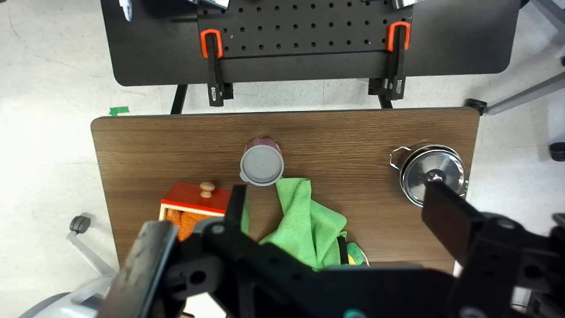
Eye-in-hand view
The distance between the lens and the black stand near [308, 70] is 50 centimetres.
Seen from the camera, the spot at pixel [372, 281] lies at a depth of 9 centimetres.
A straight line from the black stand near [308, 70] to the spot at pixel [117, 125] would be 32 centimetres long.
The tabletop near [176, 149] is at a depth of 54 centimetres.
The direct distance between the spot at pixel [77, 31] and the tabletop near [176, 149] works out to 90 centimetres.
From the lens, the spot at pixel [117, 125] is about 53 centimetres away.
